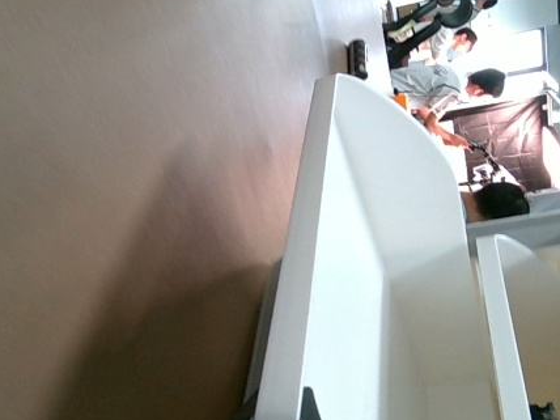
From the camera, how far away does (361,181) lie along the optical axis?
0.305 m

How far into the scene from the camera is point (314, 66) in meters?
0.592

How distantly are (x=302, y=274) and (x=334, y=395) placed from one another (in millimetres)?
87

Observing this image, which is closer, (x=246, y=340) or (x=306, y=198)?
(x=306, y=198)

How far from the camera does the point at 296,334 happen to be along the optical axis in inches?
5.96

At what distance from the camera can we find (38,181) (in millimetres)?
180

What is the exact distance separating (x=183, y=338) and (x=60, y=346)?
3.14 inches

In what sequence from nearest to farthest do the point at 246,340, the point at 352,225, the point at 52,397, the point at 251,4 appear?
1. the point at 52,397
2. the point at 352,225
3. the point at 246,340
4. the point at 251,4

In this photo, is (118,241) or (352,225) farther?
(352,225)

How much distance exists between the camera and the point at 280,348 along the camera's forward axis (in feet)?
0.493

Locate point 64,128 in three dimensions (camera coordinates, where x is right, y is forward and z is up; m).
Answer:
(-0.080, 0.196, 0.030)

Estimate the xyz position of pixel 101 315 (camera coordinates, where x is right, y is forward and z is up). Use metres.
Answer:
(-0.069, 0.199, -0.041)

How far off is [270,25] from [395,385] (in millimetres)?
321

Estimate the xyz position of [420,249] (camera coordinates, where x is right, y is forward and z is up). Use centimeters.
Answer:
(9.2, 32.6, -2.6)

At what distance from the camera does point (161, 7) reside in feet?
0.911

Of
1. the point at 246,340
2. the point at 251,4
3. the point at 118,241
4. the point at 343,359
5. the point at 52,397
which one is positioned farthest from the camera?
the point at 251,4

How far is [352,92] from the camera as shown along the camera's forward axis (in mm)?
274

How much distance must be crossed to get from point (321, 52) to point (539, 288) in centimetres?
40.6

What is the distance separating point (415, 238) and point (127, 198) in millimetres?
184

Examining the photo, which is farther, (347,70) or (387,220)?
(347,70)

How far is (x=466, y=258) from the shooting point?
321mm

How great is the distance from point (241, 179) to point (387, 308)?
0.422 feet

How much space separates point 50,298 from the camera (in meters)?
0.177
